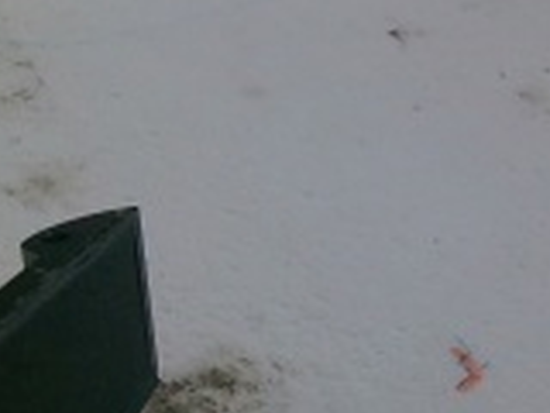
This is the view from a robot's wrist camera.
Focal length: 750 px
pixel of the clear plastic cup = Not found.
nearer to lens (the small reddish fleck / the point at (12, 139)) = small reddish fleck
